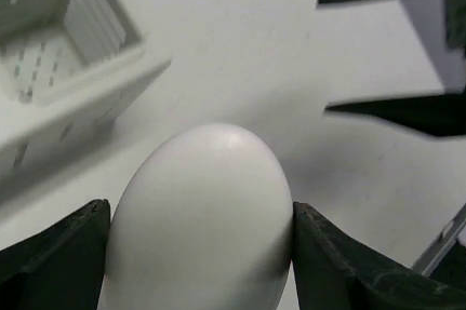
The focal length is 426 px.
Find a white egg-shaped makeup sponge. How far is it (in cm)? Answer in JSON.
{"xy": [201, 192], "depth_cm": 12.8}
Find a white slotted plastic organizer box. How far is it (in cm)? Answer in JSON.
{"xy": [61, 106], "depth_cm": 21.5}
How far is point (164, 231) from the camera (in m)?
0.128
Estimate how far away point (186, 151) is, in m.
0.131
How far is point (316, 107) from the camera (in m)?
0.475
